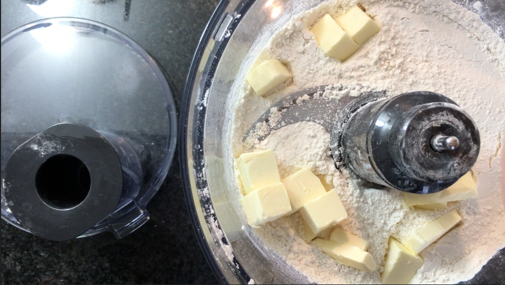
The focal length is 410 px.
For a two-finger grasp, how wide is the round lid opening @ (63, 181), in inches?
1.4 inches
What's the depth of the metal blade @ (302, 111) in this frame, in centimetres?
26.2 centimetres
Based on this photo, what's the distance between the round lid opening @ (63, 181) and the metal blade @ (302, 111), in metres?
0.158 metres
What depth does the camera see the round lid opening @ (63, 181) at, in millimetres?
258 millimetres
